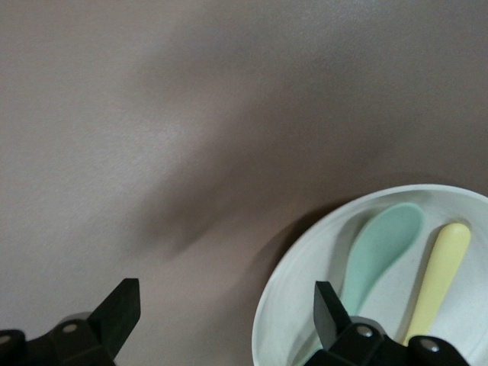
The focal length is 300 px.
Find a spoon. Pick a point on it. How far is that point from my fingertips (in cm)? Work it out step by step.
Where the fingertips would meet: pixel (227, 298), depth ≈ 16.4 cm
Spoon: pixel (377, 252), depth ≈ 18.8 cm
Forward = object depth - fingertip depth = 18.8 - 16.4 = 2.4 cm
Right of the fingertips ≈ 9.4 cm
Down from the fingertips ≈ -2.0 cm
Distance = √(forward² + right² + down²) = √(2.4² + 9.4² + (-2.0)²) = 9.9 cm
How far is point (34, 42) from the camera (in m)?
0.16
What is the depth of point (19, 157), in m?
0.17
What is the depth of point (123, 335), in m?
0.13
